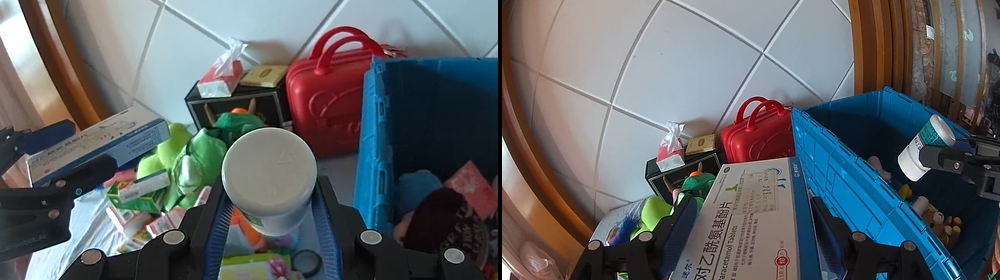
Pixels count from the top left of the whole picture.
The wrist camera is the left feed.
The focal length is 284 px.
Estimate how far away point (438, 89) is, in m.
0.445
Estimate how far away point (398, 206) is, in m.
0.420
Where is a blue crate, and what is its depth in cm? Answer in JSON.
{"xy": [374, 163], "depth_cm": 27.5}
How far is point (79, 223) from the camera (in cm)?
67.5
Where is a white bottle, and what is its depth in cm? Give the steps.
Pixel: (269, 176)
Edge pixels: (238, 207), (309, 148)
Span in pixels = √((309 - 238)² + (207 - 148)²) = 92 px
Real span ≈ 3.3 cm
Depth = focal length · real span / span in pixels = 284 · 3.3 / 92 = 10.2 cm
